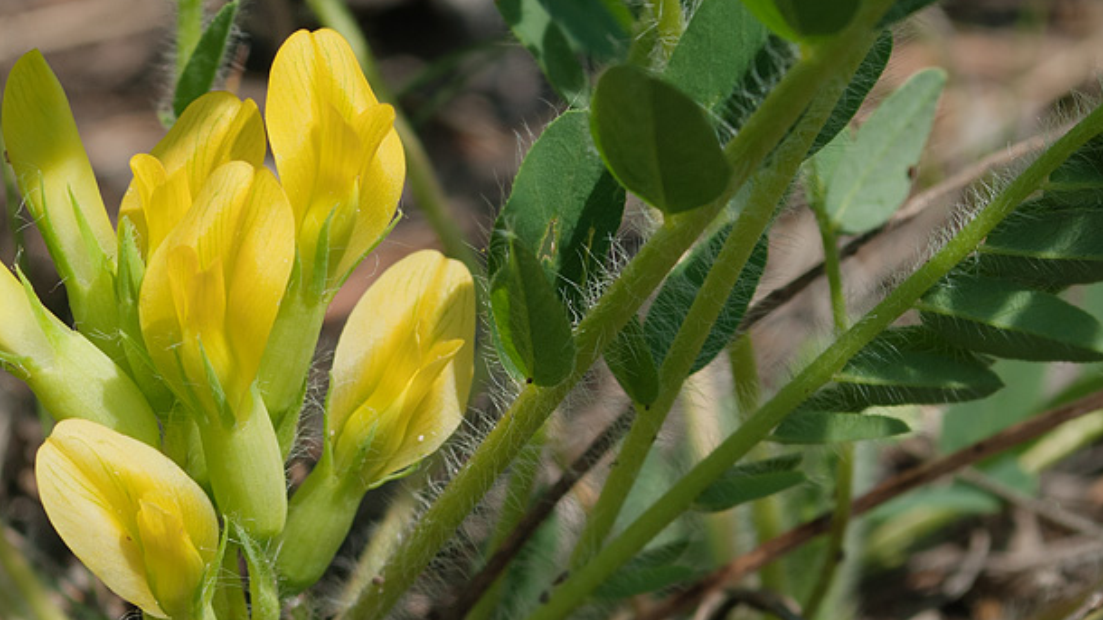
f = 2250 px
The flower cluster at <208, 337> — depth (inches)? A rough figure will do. roughly 5 inches
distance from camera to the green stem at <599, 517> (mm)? roughly 143 millimetres
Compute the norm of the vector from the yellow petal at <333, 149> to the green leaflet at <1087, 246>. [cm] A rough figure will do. roughly 5 centimetres
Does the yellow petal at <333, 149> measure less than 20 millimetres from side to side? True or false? true
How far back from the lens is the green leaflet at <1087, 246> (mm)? roughly 136 millimetres
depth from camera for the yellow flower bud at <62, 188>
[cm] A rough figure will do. roughly 14 centimetres
